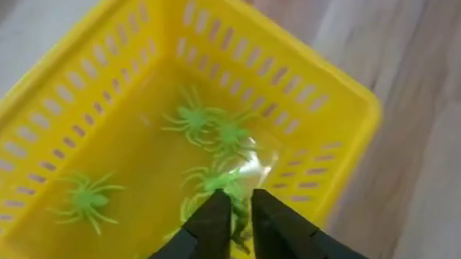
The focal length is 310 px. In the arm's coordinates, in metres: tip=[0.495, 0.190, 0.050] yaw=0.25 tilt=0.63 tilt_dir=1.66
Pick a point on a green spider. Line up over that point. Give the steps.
Green spider: pixel (88, 200)
Where the gripper would land: (223, 215)
Offset right in the image ≈ -0.065 m
Offset up in the image ≈ 0.006 m
Image right, in the arm's axes = (cos(yaw), sin(yaw)) = (cos(0.25), sin(0.25)) = (0.969, 0.247)
Image up, in the arm's axes = (-sin(yaw), cos(yaw)) = (-0.247, 0.969)
Move = offset right * image right + offset up * image up = -0.065 * (0.969, 0.247) + 0.006 * (-0.247, 0.969) = (-0.064, -0.010) m
New position = tip + move = (0.495, 0.190) + (-0.064, -0.010) = (0.431, 0.180) m
Length of the move = sqrt((-0.064)^2 + (-0.010)^2) = 0.065 m
Lined up already (within 0.02 m)? 0.065 >= 0.02, so no
